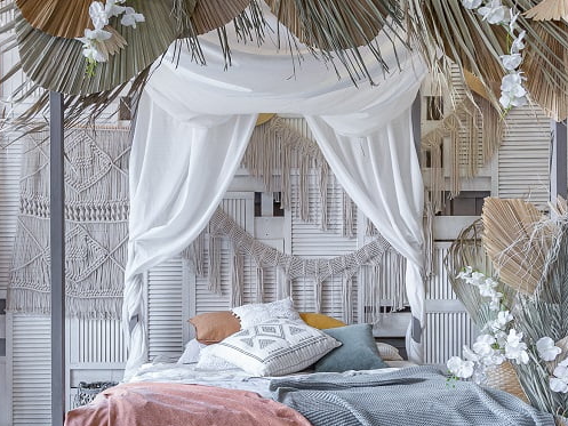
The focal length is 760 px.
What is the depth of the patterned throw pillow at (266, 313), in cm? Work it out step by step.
Edge pixels: (239, 321), (299, 312)
Actual size ≈ 33.8 cm
Size in pixels = √((299 - 239)² + (321 - 312)²) = 61 px
Depth = focal length · actual size / size in pixels = 760 · 33.8 / 61 = 421.1 cm
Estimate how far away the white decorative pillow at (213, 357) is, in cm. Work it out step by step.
Edge pixels: (198, 368), (241, 369)
Actual size ≈ 21.5 cm
Size in pixels = √((241 - 198)² + (369 - 368)²) = 43 px
Depth = focal length · actual size / size in pixels = 760 · 21.5 / 43 = 380.0 cm
